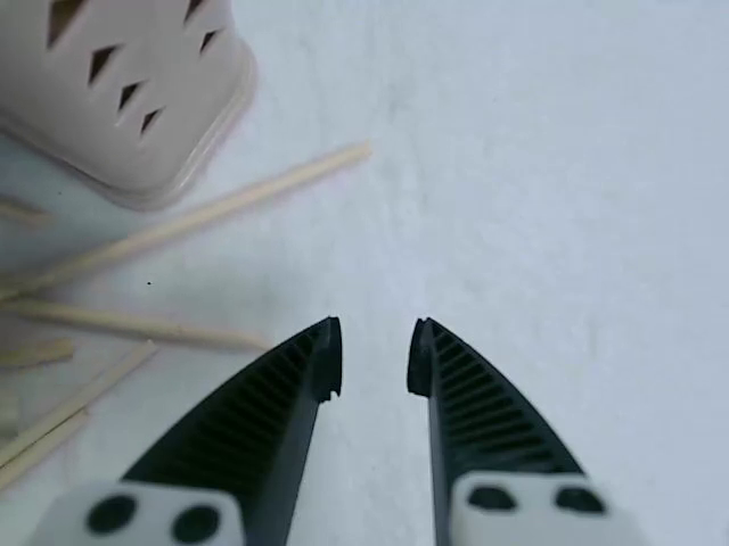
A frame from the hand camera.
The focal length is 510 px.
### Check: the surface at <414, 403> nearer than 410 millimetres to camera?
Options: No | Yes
Yes

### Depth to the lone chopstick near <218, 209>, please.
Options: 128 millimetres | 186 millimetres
186 millimetres

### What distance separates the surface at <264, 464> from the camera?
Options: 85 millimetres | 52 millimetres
85 millimetres

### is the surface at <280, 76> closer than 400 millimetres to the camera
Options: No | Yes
Yes

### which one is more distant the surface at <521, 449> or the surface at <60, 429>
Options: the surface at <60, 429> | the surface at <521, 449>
the surface at <60, 429>

